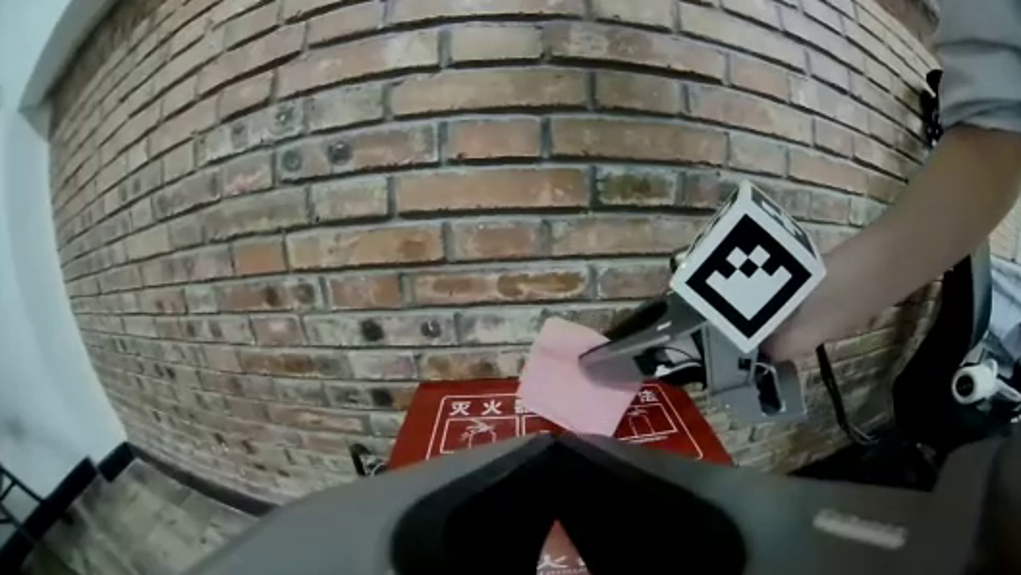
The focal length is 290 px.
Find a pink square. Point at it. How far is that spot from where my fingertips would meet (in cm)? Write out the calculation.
Where the fingertips would meet: at (563, 429), depth: about 11.0 cm
Pink square: at (558, 390), depth: about 27.1 cm
Forward = object depth - fingertip depth = 27.1 - 11.0 = 16.1 cm
Right of the fingertips: about 0.6 cm
Down from the fingertips: about 3.8 cm
Total distance = sqrt(forward^2 + right^2 + down^2) = sqrt(16.1^2 + 0.6^2 + 3.8^2) = 16.6 cm
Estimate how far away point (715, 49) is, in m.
0.284
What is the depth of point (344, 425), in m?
0.431
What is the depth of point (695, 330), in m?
0.173
